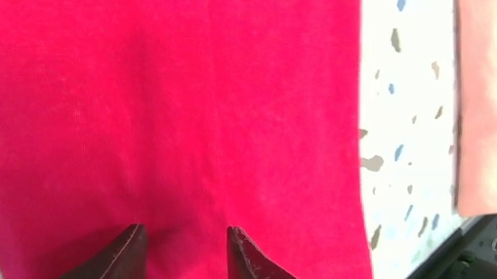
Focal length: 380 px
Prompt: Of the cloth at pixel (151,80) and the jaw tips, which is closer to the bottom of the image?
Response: The jaw tips.

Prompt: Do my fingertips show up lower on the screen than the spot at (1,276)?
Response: No.

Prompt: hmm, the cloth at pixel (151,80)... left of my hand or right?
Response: Left.

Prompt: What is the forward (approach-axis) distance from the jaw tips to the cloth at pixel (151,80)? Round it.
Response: 0.05 metres.

